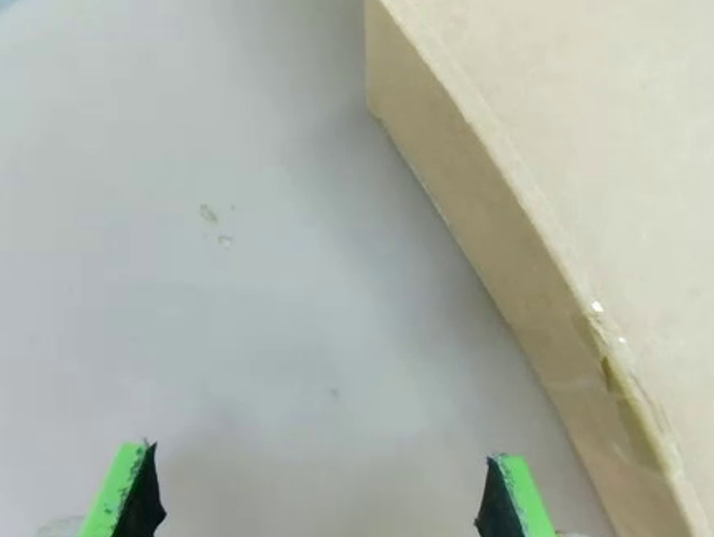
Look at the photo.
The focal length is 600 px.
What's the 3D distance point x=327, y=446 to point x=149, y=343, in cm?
They're about 8.5 centimeters apart.
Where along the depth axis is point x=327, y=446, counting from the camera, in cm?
It's 23.0 centimeters away.
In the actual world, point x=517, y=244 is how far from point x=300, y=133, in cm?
Around 12.2 centimeters, point to point.
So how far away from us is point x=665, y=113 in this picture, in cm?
Close to 14.4 centimeters.
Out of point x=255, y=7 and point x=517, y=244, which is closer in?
Point x=517, y=244 is the nearer one.
